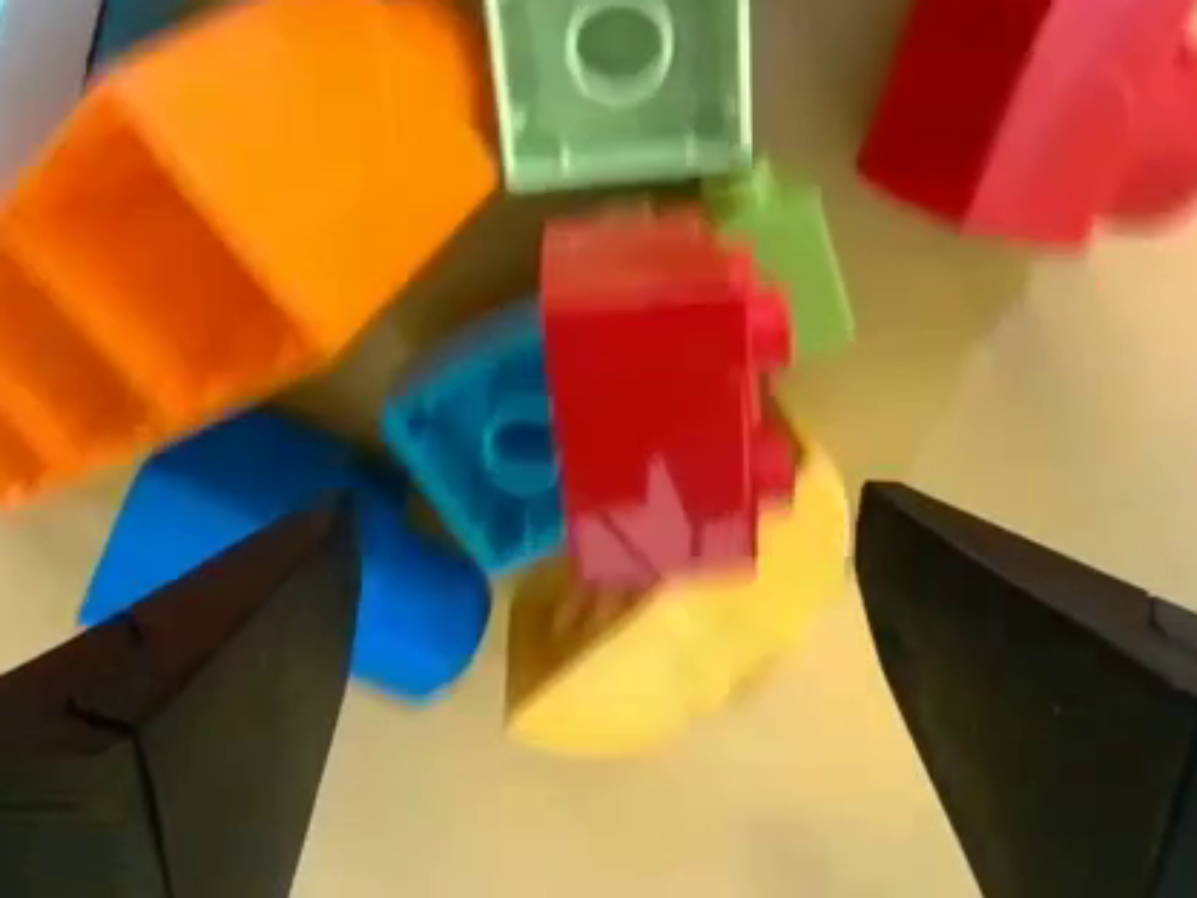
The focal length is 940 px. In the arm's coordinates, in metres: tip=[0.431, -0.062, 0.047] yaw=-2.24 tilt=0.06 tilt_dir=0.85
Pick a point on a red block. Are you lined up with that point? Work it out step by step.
Red block: at (653, 400)
Where the gripper would land: (631, 539)
Error right in the image ≈ 0.001 m
Error up in the image ≈ 0.021 m
Image right, in the arm's axes = (cos(yaw), sin(yaw)) = (cos(-2.24), sin(-2.24)) = (-0.620, -0.784)
Image up, in the arm's axes = (-sin(yaw), cos(yaw)) = (0.784, -0.620)
Move = error right × image right + error up × image up = 0.001 × (-0.620, -0.784) + 0.021 × (0.784, -0.620) = (0.016, -0.014) m
Goal = tip + move = (0.431, -0.062) + (0.016, -0.014) = (0.447, -0.076) m
Distance to move = √(0.016² + (-0.014)²) = 0.021 m
Lined up (within 0.02 m)? 0.021 ≥ 0.02, so no
